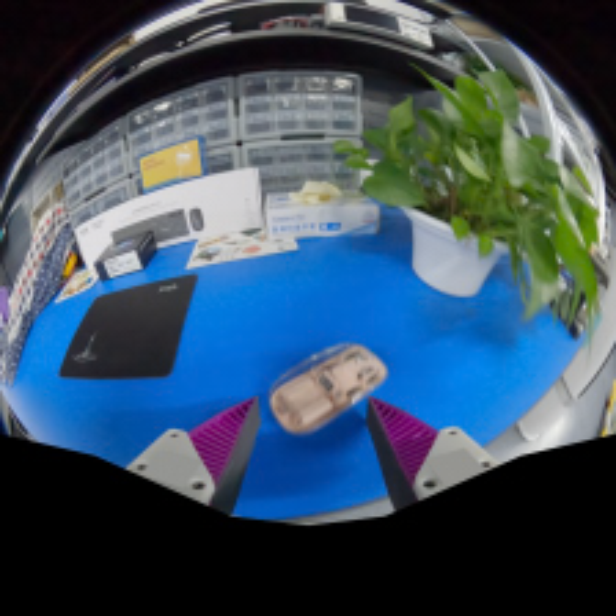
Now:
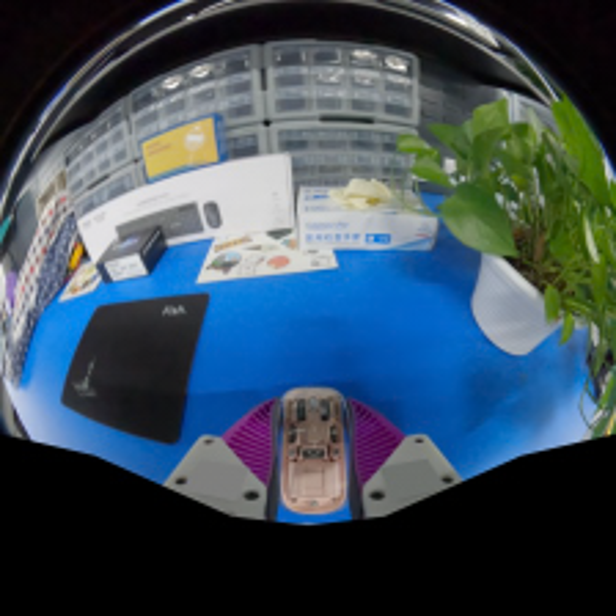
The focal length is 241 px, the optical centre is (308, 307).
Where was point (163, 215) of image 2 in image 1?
[155, 221]
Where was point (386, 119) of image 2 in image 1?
[334, 134]
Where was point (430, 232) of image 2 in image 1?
[373, 217]
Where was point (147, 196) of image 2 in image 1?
[140, 205]
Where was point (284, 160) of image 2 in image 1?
[253, 172]
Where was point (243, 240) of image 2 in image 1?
[222, 238]
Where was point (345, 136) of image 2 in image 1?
[301, 150]
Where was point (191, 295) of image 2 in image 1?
[182, 276]
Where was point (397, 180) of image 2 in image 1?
[346, 183]
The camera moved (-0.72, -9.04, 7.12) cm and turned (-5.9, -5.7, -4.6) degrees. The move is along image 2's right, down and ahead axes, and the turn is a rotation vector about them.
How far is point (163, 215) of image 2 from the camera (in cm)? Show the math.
In image 1: (155, 221)
Lens distortion: too large to triangulate
Depth: about 37.6 cm
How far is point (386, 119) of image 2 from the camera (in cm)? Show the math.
In image 1: (334, 134)
Lens distortion: too large to triangulate
Depth: about 32.7 cm
